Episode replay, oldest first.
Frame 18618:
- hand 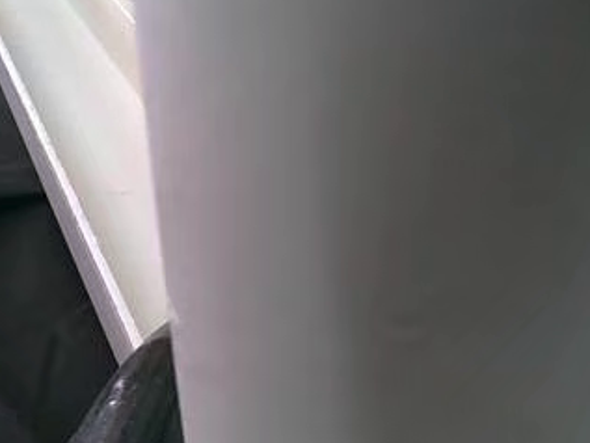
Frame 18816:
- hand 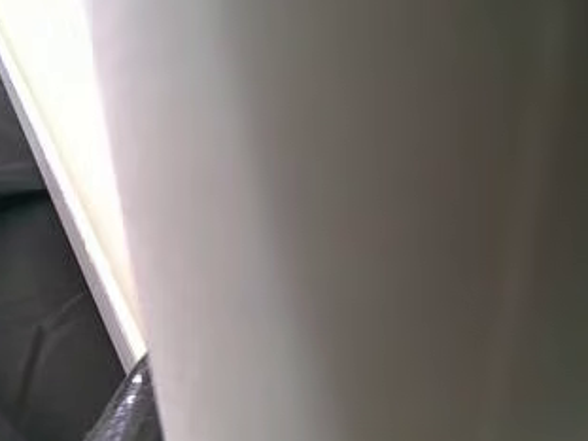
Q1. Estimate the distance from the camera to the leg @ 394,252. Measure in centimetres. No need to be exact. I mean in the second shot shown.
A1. About 5cm

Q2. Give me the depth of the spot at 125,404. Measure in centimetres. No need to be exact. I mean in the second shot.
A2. About 7cm

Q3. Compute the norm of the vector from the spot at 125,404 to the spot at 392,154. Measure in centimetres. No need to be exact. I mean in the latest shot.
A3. About 4cm

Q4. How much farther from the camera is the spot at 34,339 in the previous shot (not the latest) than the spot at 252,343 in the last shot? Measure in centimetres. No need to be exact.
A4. 17cm

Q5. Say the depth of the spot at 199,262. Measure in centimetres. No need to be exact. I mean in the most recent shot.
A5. About 6cm

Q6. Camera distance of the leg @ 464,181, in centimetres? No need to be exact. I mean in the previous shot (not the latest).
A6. About 5cm

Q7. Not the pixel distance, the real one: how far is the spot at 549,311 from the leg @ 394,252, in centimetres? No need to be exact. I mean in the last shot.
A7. About 1cm

